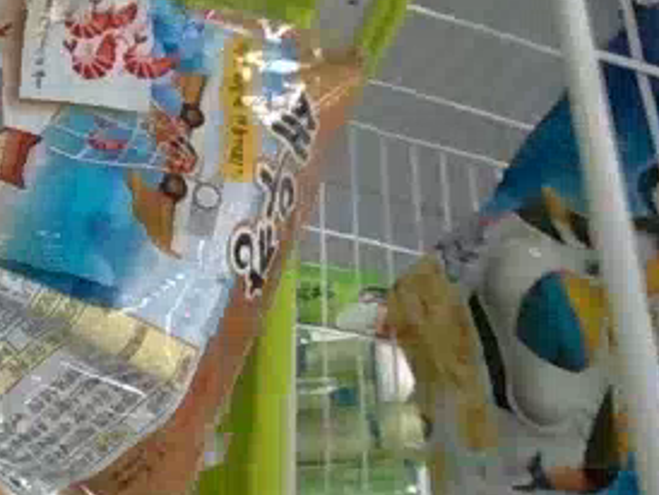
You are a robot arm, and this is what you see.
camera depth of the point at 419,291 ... 59 cm
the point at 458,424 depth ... 54 cm
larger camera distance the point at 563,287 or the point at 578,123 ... the point at 563,287
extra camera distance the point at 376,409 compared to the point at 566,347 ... 34 cm
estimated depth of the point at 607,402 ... 48 cm
